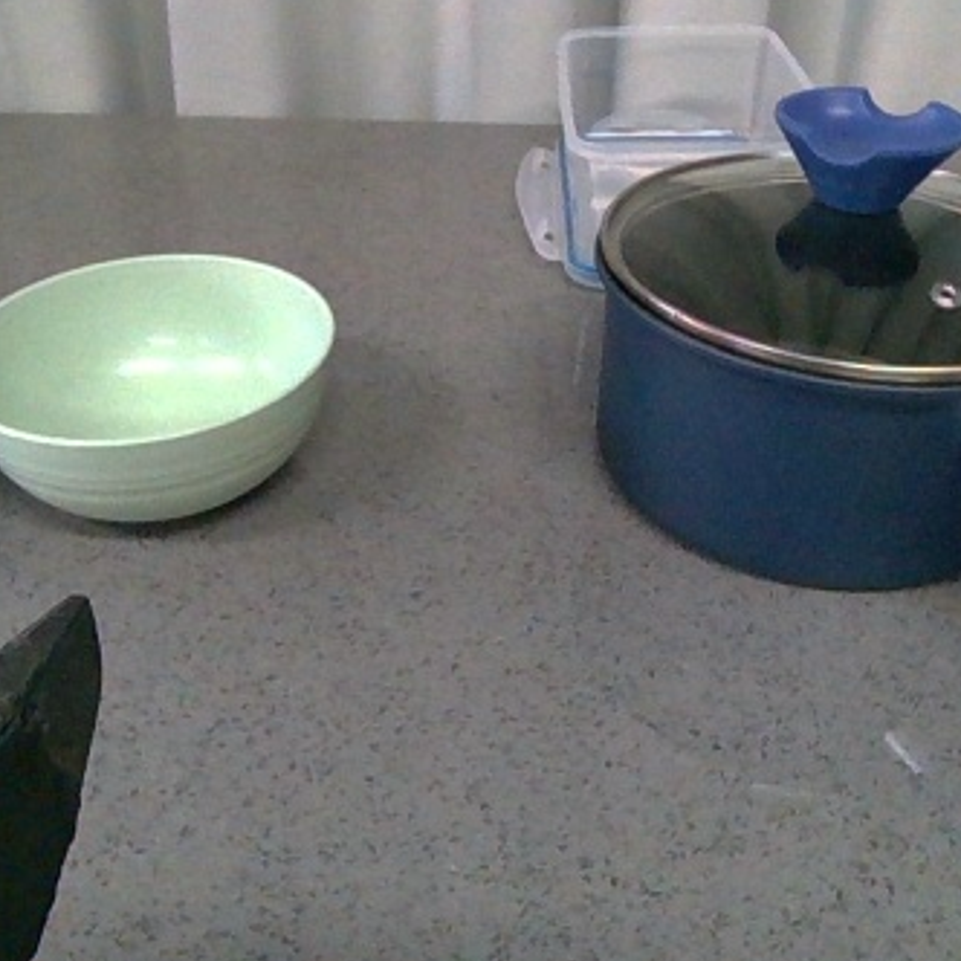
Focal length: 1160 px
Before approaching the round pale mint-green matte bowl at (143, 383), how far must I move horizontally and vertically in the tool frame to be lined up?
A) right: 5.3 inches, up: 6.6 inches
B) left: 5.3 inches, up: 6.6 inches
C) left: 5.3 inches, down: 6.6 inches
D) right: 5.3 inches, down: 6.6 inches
C) left: 5.3 inches, down: 6.6 inches
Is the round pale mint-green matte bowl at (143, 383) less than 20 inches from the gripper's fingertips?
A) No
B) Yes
B) Yes
